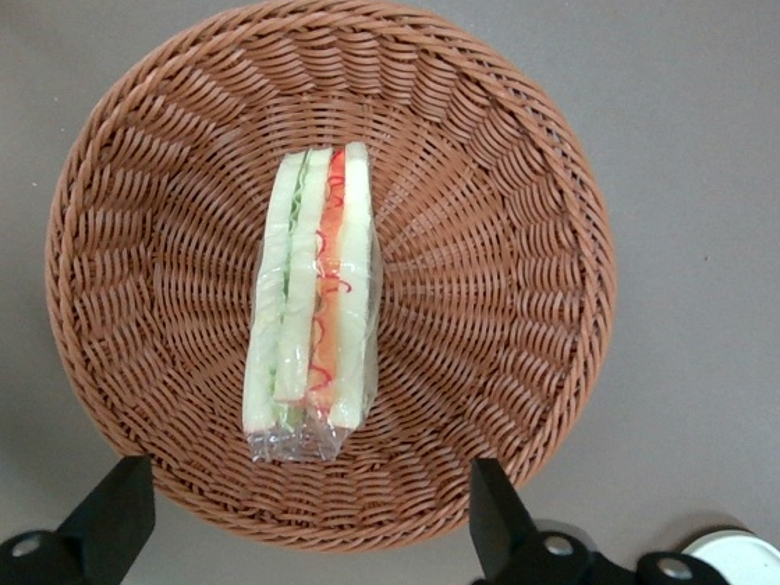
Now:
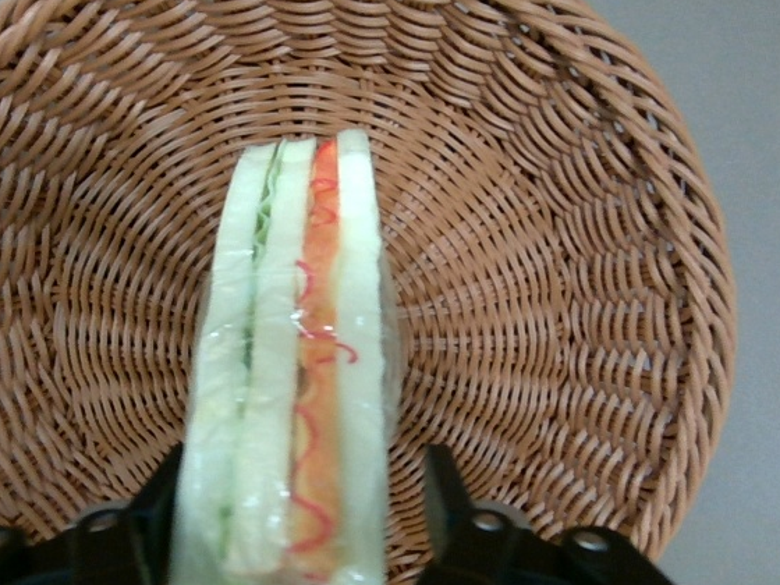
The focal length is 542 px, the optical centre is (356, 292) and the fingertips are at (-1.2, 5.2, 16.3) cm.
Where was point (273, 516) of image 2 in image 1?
[299, 370]
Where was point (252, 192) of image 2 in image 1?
[289, 186]
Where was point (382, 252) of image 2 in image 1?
[372, 225]
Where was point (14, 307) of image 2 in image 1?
[129, 266]
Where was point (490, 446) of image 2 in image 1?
[460, 364]
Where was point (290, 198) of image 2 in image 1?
[313, 190]
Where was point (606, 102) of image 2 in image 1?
[521, 123]
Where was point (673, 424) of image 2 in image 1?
[575, 340]
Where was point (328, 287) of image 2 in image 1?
[335, 247]
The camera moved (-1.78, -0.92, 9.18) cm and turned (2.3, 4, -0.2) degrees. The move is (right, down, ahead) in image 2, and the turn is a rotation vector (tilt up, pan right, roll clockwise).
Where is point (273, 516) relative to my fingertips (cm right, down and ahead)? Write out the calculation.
Same point in image 1: (299, 370)
Lens distortion: small
With the camera's turn undone = (299, 370) rotated by (-2.3, -4, 0.2) degrees = (260, 393)
Shift in y = 393 - 516 = -123 px
Pixels from centre = 393 - 292 = 101 px
Depth = (focal length × move down - pixels from centre × move ahead) / shift = (542 × (-0.92) - 101 × 9.18) / (-123) = (-498.64 - 927.18) / (-123) = -1425.82 / (-123) = 11.6 cm
Right of the camera = (x - centre x) × depth / focal length = (273 - 356) × 11.6 / 542 = -1.8 cm
Down from the camera = (y - centre y) × depth / focal length = (516 - 292) × 11.6 / 542 = 4.8 cm
From the fingertips = (right, down, depth) - fingertips = (-1.8, 4.8, 11.6) - (-1.2, 5.2, 16.3) = (-0.6, -0.4, -4.7) cm
Between the fingers? maybe
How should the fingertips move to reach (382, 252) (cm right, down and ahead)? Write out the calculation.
Same point in image 1: (372, 225)
Lens distortion: small
With the camera's turn undone = (372, 225) rotated by (-2.3, -4, 0.2) degrees = (334, 247)
Shift in x = 334 - 382 = -48 px
Pixels from centre = 334 - 356 = -22 px
Depth = (focal length × move right - pixels from centre × move ahead) / shift = (542 × (-1.78) - (-22) × 9.18) / (-48) = (-964.76 - (-201.96)) / (-48) = -762.8 / (-48) = 15.9 cm
Right of the camera = (x - centre x) × depth / focal length = (382 - 356) × 15.9 / 542 = 0.8 cm
Down from the camera = (y - centre y) × depth / focal length = (252 - 292) × 15.9 / 542 = -1.2 cm
From the fingertips = (right, down, depth) - fingertips = (0.8, -1.2, 15.9) - (-1.2, 5.2, 16.3) = (2.0, -6.4, -0.4) cm
Between the fingers? no
